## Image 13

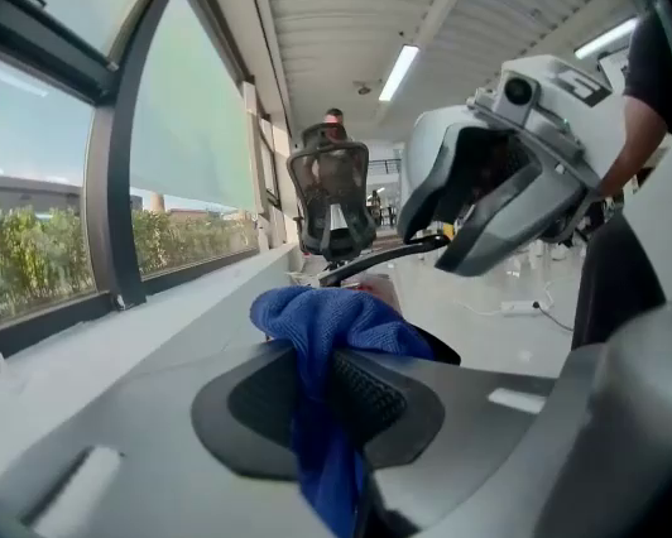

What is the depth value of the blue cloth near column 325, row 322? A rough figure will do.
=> 96 mm
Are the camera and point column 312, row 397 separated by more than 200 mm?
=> nope
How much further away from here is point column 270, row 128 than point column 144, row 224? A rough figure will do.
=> 2078 mm
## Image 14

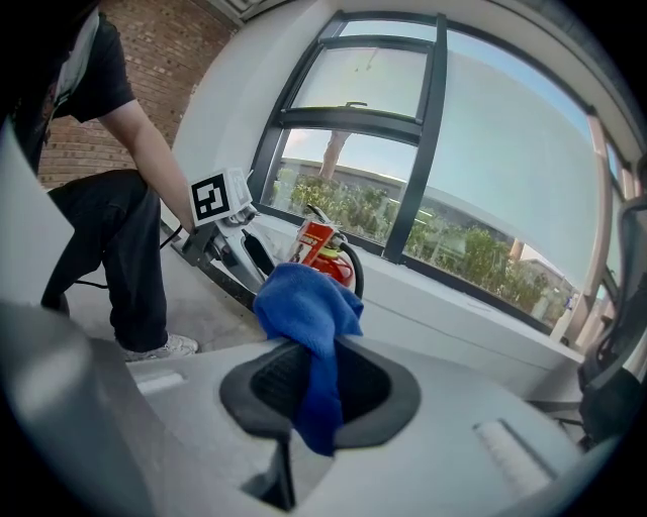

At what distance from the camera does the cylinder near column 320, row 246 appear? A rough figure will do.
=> 238 mm
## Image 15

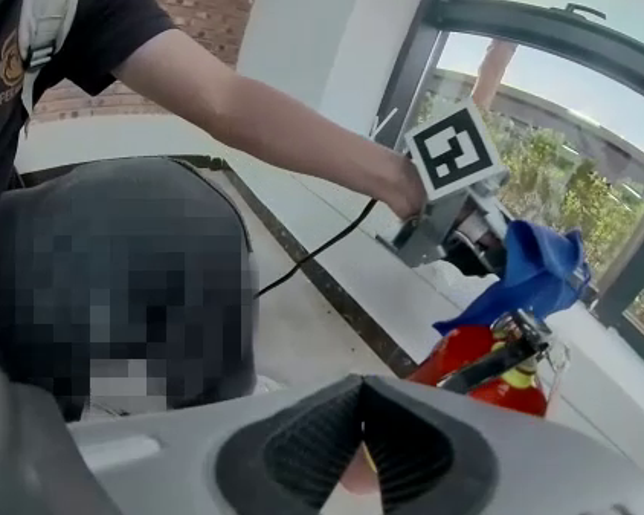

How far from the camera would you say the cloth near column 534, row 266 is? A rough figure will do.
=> 141 mm
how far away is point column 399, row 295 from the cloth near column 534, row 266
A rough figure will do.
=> 398 mm
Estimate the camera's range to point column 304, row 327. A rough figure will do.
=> 660 mm
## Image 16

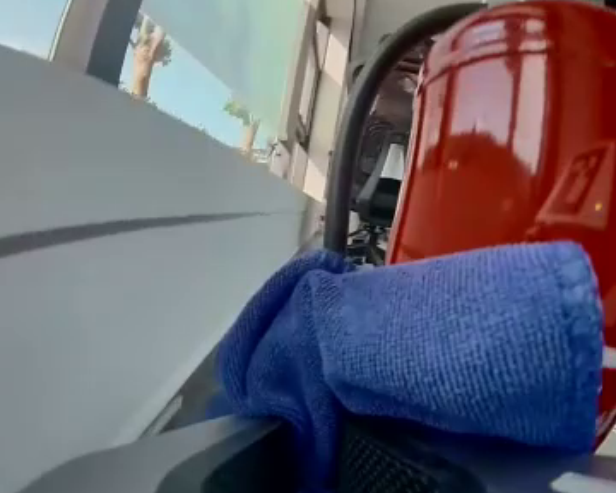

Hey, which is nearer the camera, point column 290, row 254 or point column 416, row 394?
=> point column 416, row 394
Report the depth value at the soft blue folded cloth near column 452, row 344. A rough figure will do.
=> 58 mm
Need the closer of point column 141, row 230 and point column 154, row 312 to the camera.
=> point column 141, row 230
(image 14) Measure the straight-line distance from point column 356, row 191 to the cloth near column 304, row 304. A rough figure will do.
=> 784 mm
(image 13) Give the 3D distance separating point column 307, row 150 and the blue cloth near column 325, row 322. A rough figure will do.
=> 1189 mm
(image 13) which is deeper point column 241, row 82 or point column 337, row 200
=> point column 241, row 82
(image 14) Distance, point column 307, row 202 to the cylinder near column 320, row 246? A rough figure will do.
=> 709 mm
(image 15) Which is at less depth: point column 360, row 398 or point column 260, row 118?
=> point column 360, row 398
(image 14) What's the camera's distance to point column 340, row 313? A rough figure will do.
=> 102 mm
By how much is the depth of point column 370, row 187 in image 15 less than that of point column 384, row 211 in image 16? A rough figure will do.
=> 874 mm
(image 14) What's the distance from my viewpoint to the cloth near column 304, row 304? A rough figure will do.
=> 95 mm
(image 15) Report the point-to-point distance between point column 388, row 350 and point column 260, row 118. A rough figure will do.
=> 594 mm
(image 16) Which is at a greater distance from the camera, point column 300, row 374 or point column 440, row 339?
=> point column 300, row 374
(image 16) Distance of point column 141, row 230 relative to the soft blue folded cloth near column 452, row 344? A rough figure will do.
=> 233 mm
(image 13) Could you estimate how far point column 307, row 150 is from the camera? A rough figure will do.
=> 1013 mm
